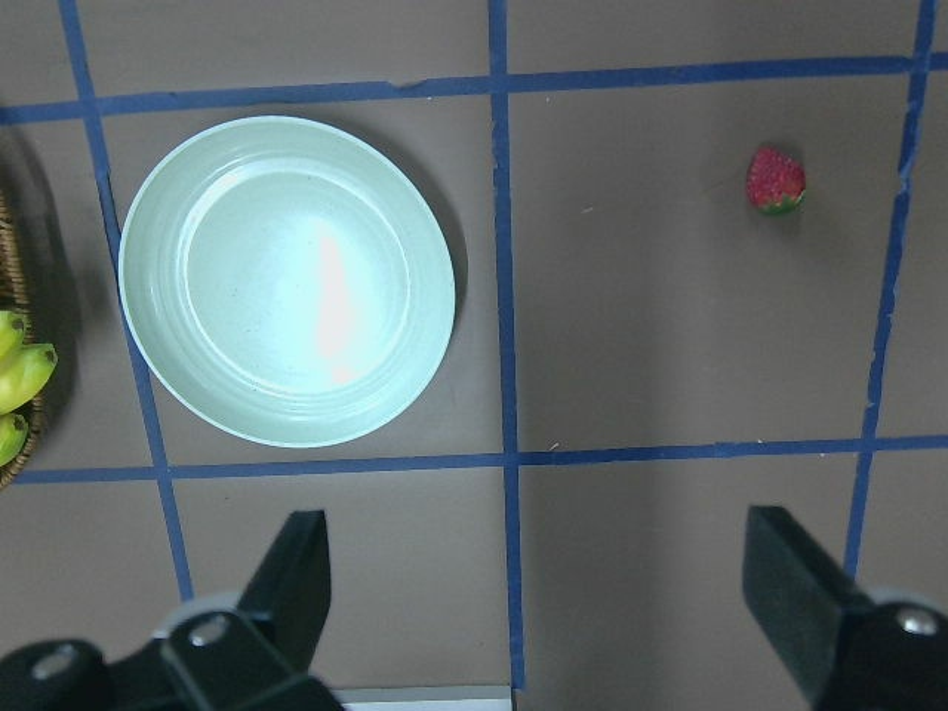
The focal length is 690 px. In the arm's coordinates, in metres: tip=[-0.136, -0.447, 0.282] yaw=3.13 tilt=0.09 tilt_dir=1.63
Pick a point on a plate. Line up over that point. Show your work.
Plate: pixel (288, 277)
Going straight down, the gripper lands at: (511, 284)
Error right in the image ≈ -0.137 m
Error up in the image ≈ 0.008 m
Image right, in the arm's axes = (cos(yaw), sin(yaw)) = (cos(3.13), sin(3.13)) = (-1.000, 0.012)
Image up, in the arm's axes = (-sin(yaw), cos(yaw)) = (-0.012, -1.000)
Move = error right · image right + error up · image up = -0.137 · (-1.000, 0.012) + 0.008 · (-0.012, -1.000) = (0.137, -0.010) m
New position = tip + move = (-0.136, -0.447) + (0.137, -0.010) = (0.001, -0.457) m
Length of the move = √(0.137² + (-0.010)²) = 0.137 m
Lined up before the move (within 0.02 m)? 0.137 ≥ 0.02, so no
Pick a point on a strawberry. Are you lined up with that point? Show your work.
Strawberry: pixel (775, 177)
Going straight down, the gripper lands at: (511, 284)
Error right in the image ≈ 0.148 m
Error up in the image ≈ 0.063 m
Image right, in the arm's axes = (cos(yaw), sin(yaw)) = (cos(3.13), sin(3.13)) = (-1.000, 0.012)
Image up, in the arm's axes = (-sin(yaw), cos(yaw)) = (-0.012, -1.000)
Move = error right · image right + error up · image up = 0.148 · (-1.000, 0.012) + 0.063 · (-0.012, -1.000) = (-0.149, -0.061) m
New position = tip + move = (-0.136, -0.447) + (-0.149, -0.061) = (-0.285, -0.508) m
Length of the move = √((-0.149)² + (-0.061)²) = 0.161 m
Lined up (within 0.02 m)? 0.161 ≥ 0.02, so no
